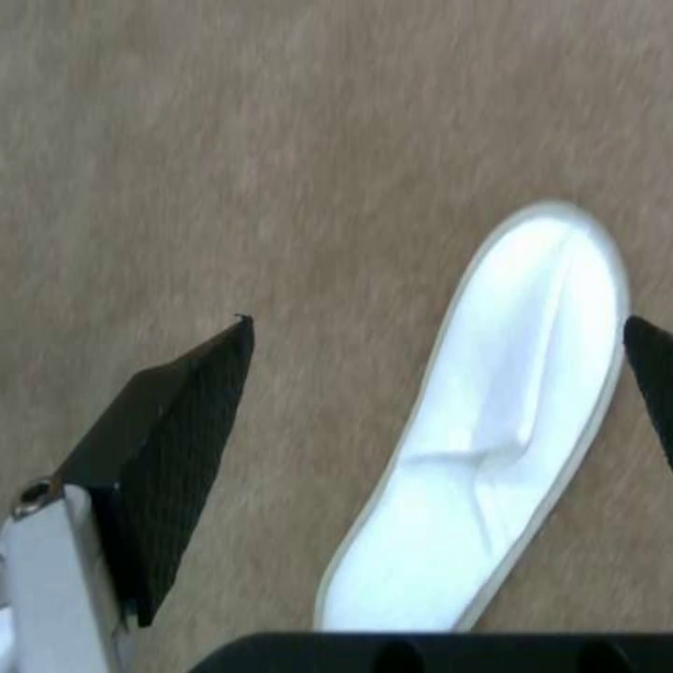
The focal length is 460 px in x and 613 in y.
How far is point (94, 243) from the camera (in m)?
0.542
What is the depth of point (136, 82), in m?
0.575
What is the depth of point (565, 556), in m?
0.322
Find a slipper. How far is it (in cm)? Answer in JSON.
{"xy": [498, 421], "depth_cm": 33.1}
